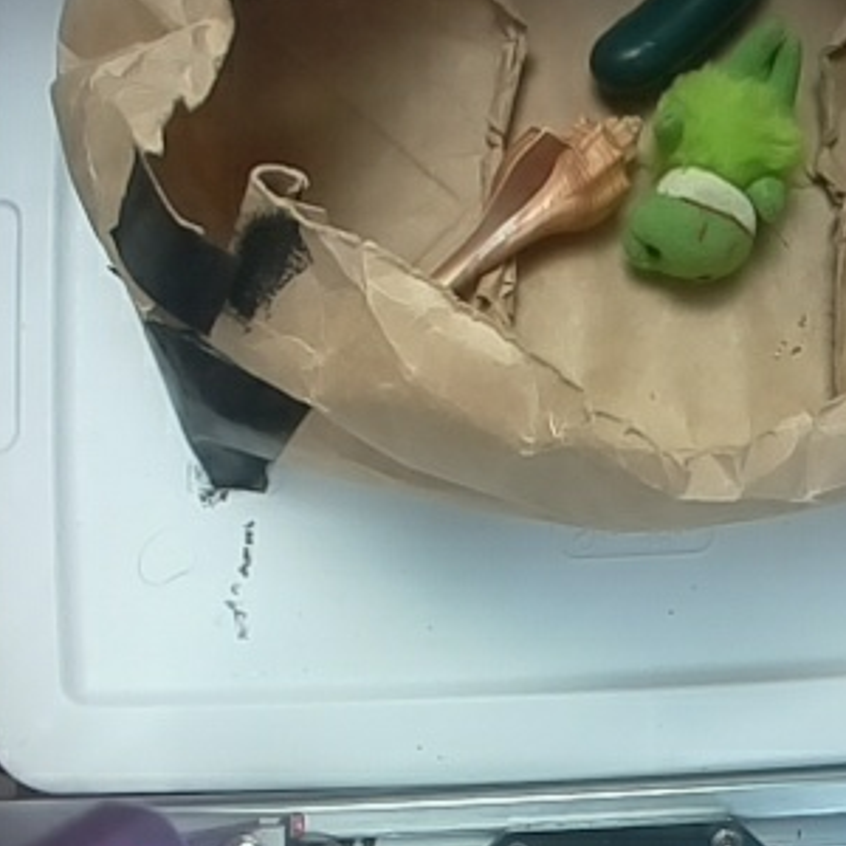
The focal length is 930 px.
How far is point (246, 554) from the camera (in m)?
0.283
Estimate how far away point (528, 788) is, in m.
0.277
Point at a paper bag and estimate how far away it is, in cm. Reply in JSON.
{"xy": [314, 38], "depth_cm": 29.1}
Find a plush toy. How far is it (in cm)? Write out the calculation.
Position in the image: (728, 131)
Endpoints: (656, 133), (789, 169)
Apparent size = sqrt((789 - 656)^2 + (169 - 133)^2) = 138 px
Actual size: about 4.0 cm
Distance = focal length * actual size / apparent size = 930 * 4.0 / 138 = 27.0 cm
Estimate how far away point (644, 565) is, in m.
0.280
